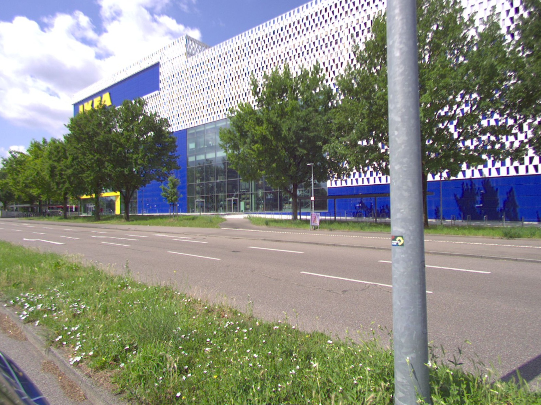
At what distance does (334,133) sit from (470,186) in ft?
48.4

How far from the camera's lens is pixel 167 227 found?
32.0 meters

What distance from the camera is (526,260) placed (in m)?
10.7

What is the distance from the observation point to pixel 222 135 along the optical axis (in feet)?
104

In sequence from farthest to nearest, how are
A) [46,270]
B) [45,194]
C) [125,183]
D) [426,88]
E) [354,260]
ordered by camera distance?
[45,194], [125,183], [354,260], [46,270], [426,88]

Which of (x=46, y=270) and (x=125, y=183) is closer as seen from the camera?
(x=46, y=270)

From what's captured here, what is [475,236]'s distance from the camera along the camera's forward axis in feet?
56.0

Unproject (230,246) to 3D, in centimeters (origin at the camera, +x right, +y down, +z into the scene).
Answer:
(-177, 192, 1505)

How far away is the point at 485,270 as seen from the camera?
8810 millimetres

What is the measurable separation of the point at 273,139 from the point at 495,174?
72.1 ft

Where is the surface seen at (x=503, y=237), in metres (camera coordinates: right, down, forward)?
(11.34, 1.67, 16.15)

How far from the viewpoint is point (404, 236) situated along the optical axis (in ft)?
60.5

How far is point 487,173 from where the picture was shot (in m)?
31.9

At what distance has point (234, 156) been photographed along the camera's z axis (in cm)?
3036

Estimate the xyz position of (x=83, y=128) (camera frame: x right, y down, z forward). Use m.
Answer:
(-20.88, -8.03, 38.18)

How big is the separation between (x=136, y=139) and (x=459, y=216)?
122 feet

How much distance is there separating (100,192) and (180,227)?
1115 inches

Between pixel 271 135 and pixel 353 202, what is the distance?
61.8 feet

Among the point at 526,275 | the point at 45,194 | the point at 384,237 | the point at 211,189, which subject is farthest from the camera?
the point at 211,189

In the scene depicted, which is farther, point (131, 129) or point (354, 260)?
point (131, 129)

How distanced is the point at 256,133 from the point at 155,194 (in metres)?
47.1

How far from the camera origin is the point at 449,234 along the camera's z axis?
1800cm

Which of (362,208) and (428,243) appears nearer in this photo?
(428,243)
